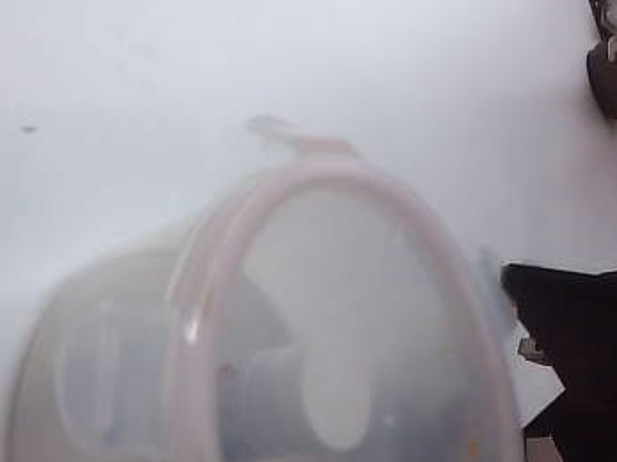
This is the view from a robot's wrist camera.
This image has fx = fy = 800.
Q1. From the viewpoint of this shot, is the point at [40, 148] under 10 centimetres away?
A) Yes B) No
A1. B)

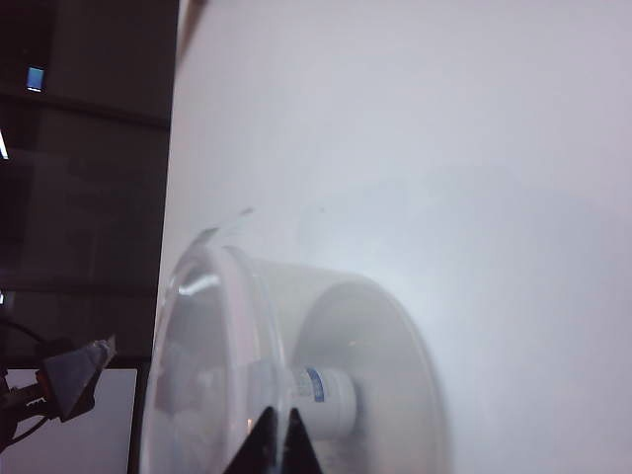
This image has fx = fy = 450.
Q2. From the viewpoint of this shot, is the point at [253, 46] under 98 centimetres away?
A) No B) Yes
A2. B)

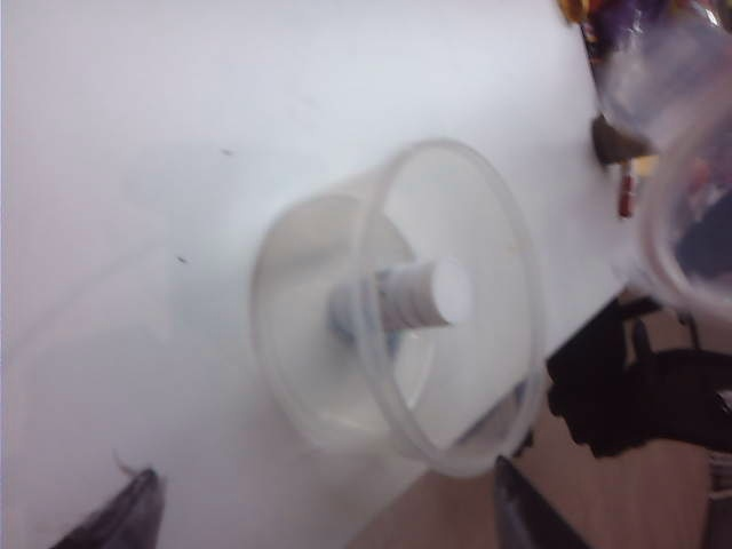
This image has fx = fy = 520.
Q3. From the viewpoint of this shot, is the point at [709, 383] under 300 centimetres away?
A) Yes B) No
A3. A)

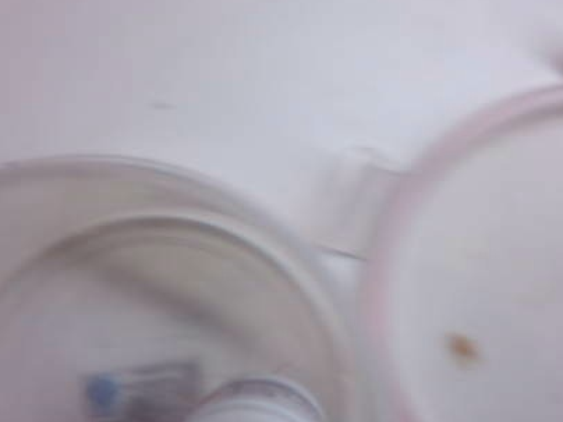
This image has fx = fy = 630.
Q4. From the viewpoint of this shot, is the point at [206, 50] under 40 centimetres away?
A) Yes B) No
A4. A)

